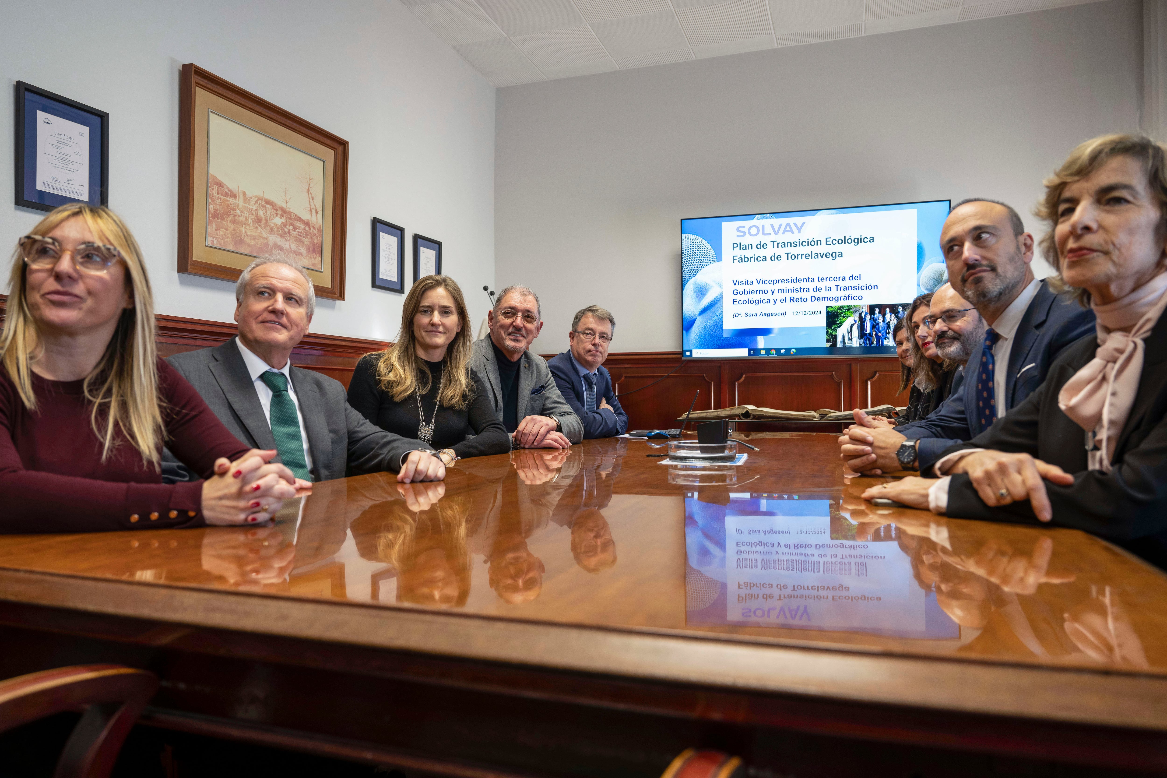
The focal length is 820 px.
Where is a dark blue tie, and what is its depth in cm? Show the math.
Pixel: (986, 384)
Edges: (984, 431), (990, 327)
Apparent size = √((990 − 984)² + (431 − 327)²) = 104 px
Real size ≈ 25.8 cm
Distance = focal length × real size ÷ apparent size = 820 × 25.8 ÷ 104 = 203.4 cm
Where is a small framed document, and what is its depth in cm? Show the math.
Pixel: (60, 151)
Edges: (41, 89), (75, 202)
Apparent size = √((75 − 41)² + (202 − 89)²) = 118 px
Real size ≈ 36.1 cm
Distance = focal length × real size ÷ apparent size = 820 × 36.1 ÷ 118 = 250.9 cm
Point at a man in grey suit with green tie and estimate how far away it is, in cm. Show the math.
Pixel: (293, 391)
Edges: (235, 290), (405, 482)
Apparent size = √((405 − 235)² + (482 − 290)²) = 256 px
Real size ≈ 63.4 cm
Distance = focal length × real size ÷ apparent size = 820 × 63.4 ÷ 256 = 203.1 cm
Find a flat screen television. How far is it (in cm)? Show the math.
Pixel: (806, 279)
Edges: (683, 302), (940, 255)
Apparent size = √((940 − 683)² + (302 − 255)²) = 261 px
Real size ≈ 149.3 cm
Distance = focal length × real size ÷ apparent size = 820 × 149.3 ÷ 261 = 469.1 cm
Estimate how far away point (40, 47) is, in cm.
246.6
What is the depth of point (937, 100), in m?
4.57
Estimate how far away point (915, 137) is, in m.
4.60
